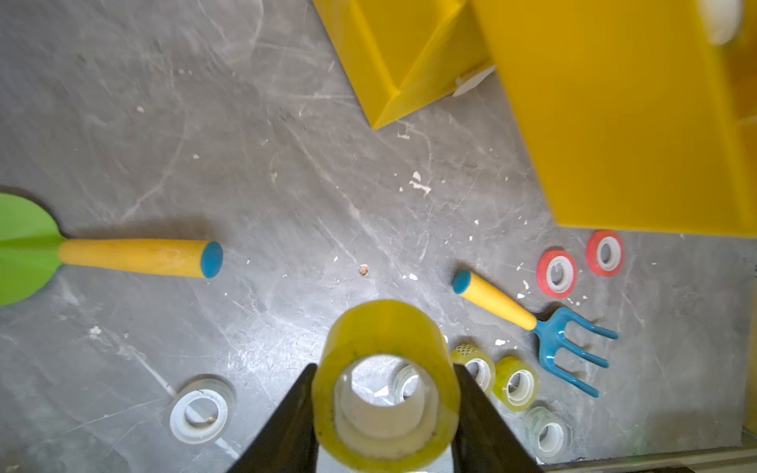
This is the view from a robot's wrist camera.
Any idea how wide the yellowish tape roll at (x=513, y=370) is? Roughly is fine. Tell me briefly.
Close to 0.05 metres.
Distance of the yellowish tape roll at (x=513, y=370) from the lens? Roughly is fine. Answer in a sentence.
I'd say 0.28 metres.
